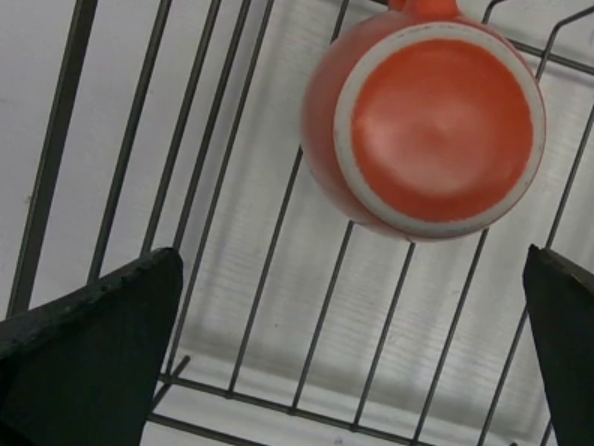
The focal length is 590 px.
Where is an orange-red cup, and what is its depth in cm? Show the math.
Location: (422, 116)
Edges: (305, 156), (496, 35)
Span in pixels = √((496 − 305)² + (156 − 35)²) = 226 px
Actual span ≈ 6.2 cm
Depth = focal length × actual span / span in pixels = 590 × 6.2 / 226 = 16.2 cm
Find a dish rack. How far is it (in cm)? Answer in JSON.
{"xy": [359, 338], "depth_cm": 29.2}
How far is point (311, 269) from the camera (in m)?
0.287
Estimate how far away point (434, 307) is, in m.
0.292
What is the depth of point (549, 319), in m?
0.130
